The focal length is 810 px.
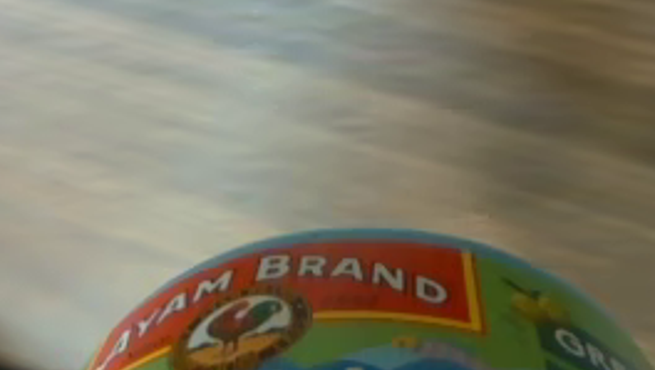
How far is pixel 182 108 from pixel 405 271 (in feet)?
0.23

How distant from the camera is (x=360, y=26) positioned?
10.3 cm

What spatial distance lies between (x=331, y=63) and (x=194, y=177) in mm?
52

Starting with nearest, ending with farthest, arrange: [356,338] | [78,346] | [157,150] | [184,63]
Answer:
1. [356,338]
2. [184,63]
3. [157,150]
4. [78,346]

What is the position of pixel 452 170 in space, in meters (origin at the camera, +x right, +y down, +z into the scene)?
(0.019, -0.002, 0.120)

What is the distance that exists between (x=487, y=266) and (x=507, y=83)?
3.0 cm

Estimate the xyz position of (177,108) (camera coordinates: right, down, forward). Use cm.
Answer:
(-2.5, -1.3, 13.6)

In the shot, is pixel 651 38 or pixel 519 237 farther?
pixel 519 237

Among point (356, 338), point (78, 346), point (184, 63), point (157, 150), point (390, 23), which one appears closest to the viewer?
point (356, 338)

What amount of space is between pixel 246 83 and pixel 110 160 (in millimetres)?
51

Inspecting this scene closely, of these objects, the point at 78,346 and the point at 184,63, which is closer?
the point at 184,63

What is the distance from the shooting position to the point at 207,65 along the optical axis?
4.81 inches

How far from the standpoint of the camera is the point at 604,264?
124 millimetres

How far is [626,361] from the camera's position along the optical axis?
7.7cm

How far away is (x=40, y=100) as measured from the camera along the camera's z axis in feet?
0.50

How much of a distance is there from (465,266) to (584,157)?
3.6 centimetres

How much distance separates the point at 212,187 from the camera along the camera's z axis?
155 millimetres

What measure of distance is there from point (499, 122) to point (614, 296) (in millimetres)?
44

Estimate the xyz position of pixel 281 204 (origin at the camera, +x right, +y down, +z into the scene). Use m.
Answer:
(-0.008, 0.004, 0.150)

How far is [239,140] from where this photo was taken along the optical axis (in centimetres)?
13.6

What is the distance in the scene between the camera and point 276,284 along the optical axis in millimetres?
77

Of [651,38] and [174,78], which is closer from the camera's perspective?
[651,38]

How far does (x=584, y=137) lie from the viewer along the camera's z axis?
103 millimetres
